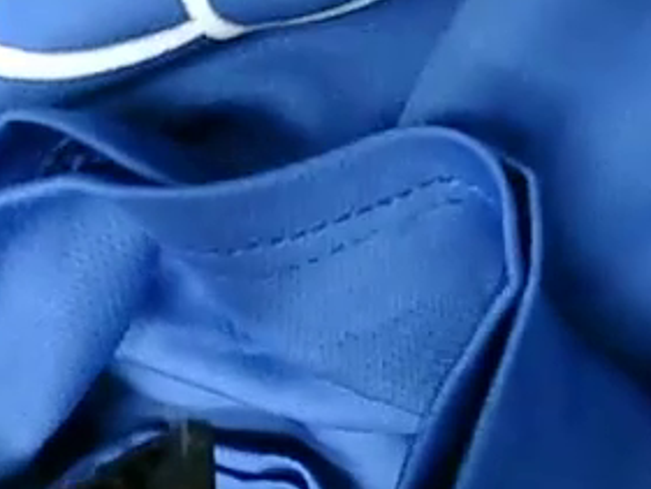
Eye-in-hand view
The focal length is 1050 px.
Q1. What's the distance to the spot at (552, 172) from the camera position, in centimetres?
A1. 14.0 centimetres, roughly.

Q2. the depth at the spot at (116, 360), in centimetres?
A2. Roughly 16.9 centimetres.

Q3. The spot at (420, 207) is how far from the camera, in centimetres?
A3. Its depth is about 14.1 centimetres.

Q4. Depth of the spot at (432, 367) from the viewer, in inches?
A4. I'd estimate 5.9 inches.

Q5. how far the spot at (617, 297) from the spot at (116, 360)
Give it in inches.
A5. Just about 3.1 inches.

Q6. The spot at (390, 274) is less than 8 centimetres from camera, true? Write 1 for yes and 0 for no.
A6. 0

